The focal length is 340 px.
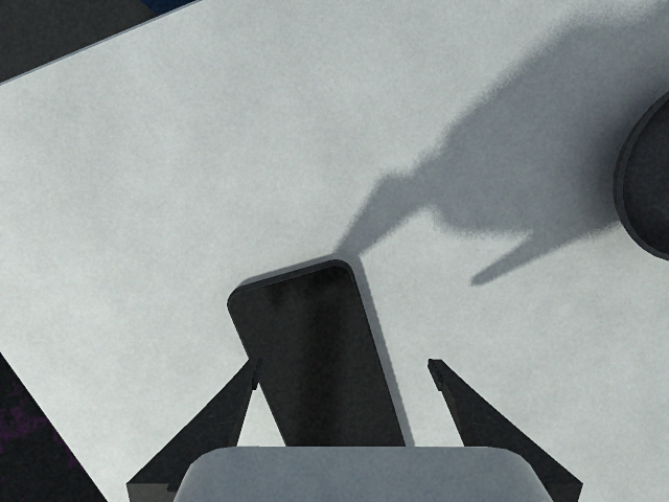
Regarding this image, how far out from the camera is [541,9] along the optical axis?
164 millimetres

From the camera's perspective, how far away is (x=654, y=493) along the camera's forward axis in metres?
0.251

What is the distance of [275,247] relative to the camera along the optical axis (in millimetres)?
196

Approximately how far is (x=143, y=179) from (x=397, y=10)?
0.155m

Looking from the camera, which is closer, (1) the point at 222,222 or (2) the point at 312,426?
(1) the point at 222,222

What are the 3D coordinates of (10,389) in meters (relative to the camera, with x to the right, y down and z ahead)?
(-0.481, 0.206, 0.509)

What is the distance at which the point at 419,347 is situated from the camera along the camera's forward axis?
21.5cm

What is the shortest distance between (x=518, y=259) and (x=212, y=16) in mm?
206

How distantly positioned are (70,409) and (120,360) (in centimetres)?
5.3

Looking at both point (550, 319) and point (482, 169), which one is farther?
point (550, 319)

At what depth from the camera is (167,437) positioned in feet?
0.760

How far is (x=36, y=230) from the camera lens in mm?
191

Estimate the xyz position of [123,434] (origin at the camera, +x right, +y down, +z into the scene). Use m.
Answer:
(-0.142, 0.123, 0.230)

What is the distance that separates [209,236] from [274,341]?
0.234 feet

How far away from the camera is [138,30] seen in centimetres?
16.5

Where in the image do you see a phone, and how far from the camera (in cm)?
(317,358), 20.7 cm

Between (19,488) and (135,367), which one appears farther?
(19,488)

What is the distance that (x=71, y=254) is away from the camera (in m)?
0.195
